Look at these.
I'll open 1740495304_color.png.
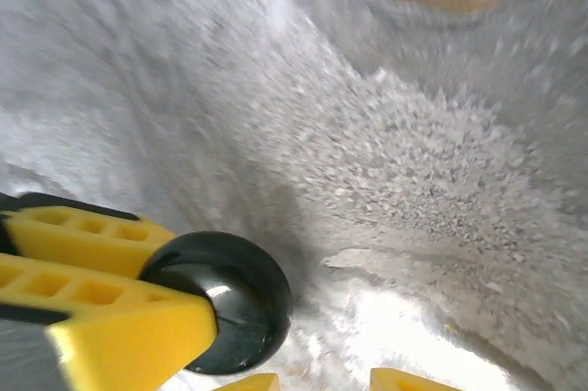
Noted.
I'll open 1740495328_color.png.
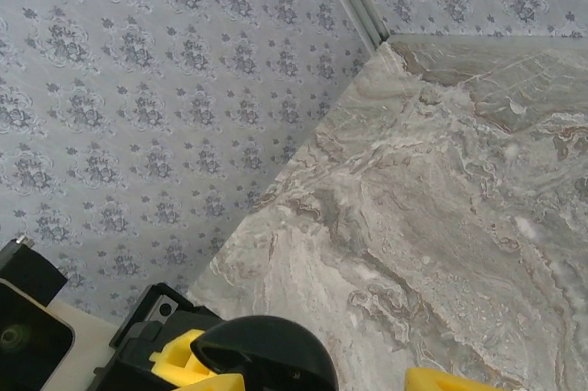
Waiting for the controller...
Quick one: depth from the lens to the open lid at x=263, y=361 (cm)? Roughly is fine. 10 centimeters
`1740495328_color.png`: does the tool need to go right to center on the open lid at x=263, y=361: No
